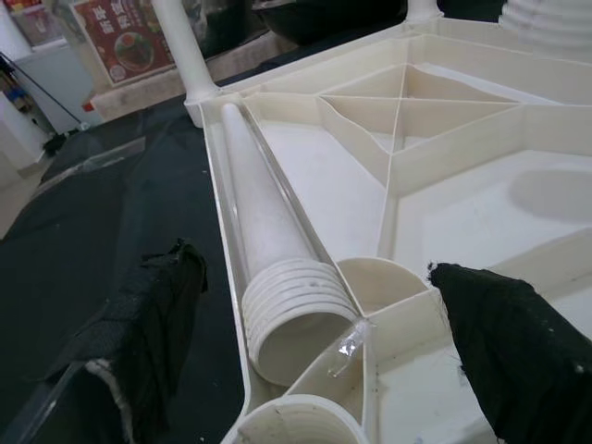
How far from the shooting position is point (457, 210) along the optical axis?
23.1 centimetres

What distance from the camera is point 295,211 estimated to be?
25.3cm

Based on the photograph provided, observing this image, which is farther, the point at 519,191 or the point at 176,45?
the point at 176,45

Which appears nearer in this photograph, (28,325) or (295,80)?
(28,325)

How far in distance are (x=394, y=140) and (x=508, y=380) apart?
22.8cm

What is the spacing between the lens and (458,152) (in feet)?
0.821

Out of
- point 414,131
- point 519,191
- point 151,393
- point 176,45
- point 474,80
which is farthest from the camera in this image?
point 176,45

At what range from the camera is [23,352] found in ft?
0.772

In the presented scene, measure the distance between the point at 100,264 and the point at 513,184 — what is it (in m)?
0.301

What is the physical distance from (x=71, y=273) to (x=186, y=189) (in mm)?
119

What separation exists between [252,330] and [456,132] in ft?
0.610

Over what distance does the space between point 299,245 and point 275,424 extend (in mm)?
101

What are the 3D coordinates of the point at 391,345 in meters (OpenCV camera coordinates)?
(0.036, 0.050, 0.151)

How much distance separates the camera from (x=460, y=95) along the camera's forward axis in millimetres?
327

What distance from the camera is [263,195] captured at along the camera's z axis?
25.5 centimetres

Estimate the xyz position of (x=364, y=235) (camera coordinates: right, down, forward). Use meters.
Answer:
(0.038, 0.008, 0.226)

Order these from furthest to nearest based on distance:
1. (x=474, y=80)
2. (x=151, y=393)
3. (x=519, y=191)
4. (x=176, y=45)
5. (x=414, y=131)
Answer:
(x=176, y=45) → (x=474, y=80) → (x=414, y=131) → (x=519, y=191) → (x=151, y=393)

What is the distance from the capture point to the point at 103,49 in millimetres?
894

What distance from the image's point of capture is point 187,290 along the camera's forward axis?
0.089 metres

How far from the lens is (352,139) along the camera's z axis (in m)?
0.305

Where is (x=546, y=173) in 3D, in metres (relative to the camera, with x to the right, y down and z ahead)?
(0.154, -0.030, 0.237)

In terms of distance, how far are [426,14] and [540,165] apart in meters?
0.348

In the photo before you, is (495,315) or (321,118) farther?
(321,118)
